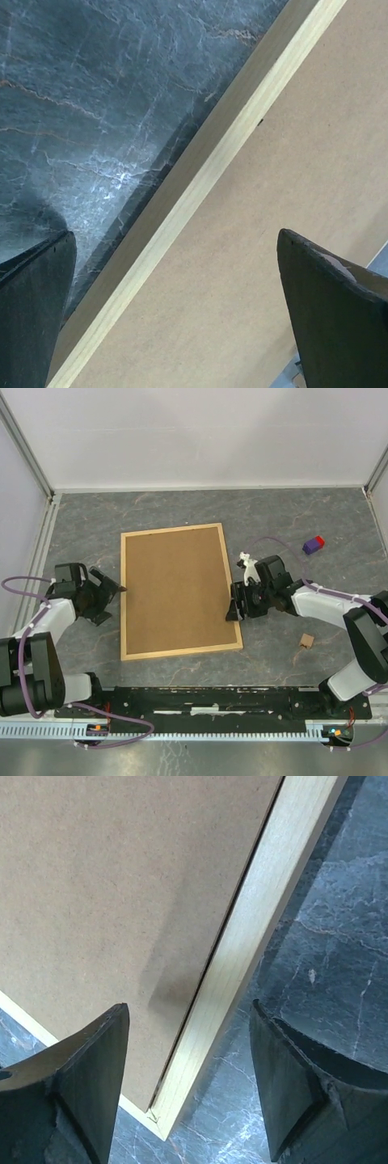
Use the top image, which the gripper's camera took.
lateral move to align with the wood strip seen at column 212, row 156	right: 1.7 cm
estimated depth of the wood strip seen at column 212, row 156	16.0 cm
